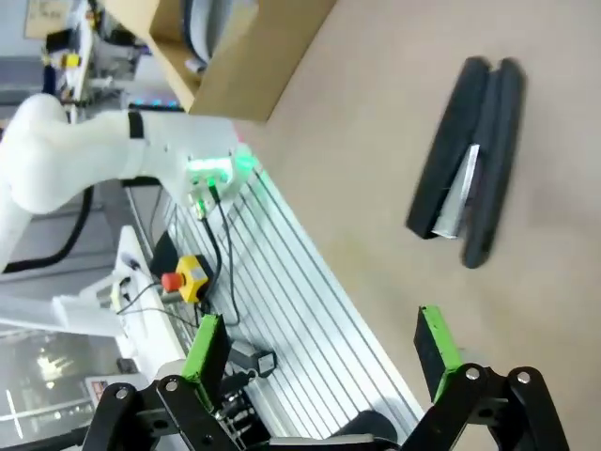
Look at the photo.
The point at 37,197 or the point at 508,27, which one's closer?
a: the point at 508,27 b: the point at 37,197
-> a
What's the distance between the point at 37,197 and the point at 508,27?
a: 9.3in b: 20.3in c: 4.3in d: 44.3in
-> b
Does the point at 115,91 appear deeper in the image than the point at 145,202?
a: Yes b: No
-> b
